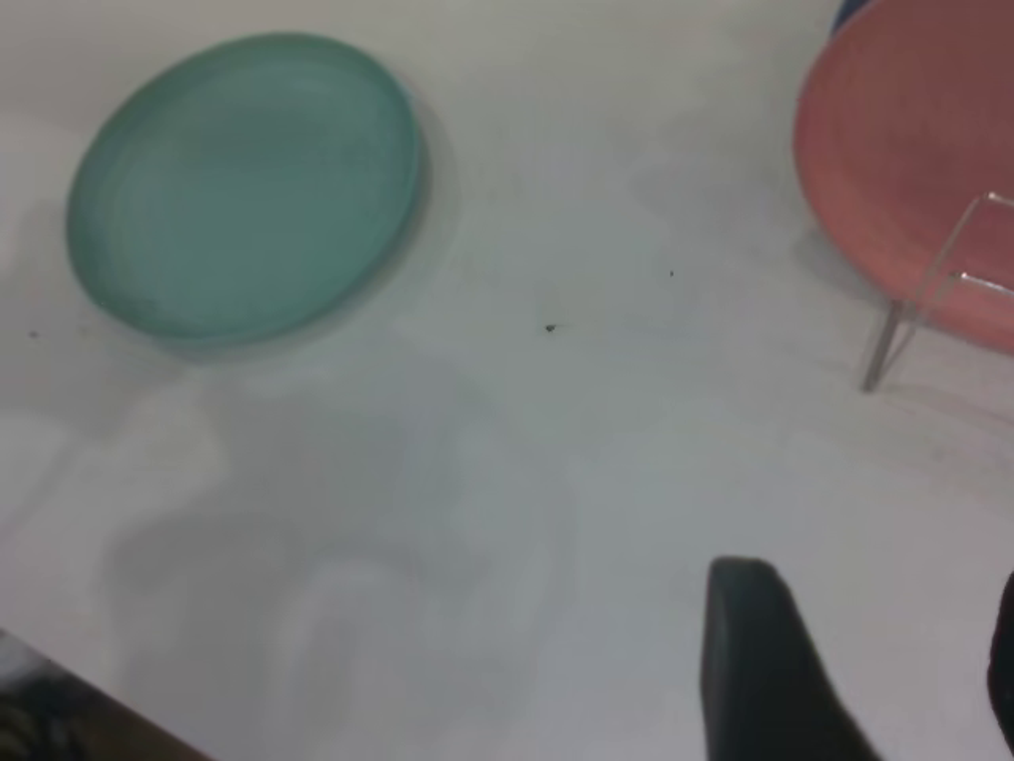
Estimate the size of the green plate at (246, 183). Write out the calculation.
True size ≈ 20.2 cm
Edges: (90, 296), (400, 89)
Size in the image = sqrt((400 - 90)^2 + (296 - 89)^2) = 373 px
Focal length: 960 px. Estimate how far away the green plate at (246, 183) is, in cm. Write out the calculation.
Depth = focal length * true size / size in the image = 960 * 20.2 / 373 = 52.0 cm
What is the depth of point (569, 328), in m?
0.469
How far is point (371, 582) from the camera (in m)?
0.435
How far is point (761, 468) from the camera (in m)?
0.420
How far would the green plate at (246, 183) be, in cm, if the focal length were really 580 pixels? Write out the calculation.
Depth = focal length * true size / size in the image = 580 * 20.2 / 373 = 31.4 cm
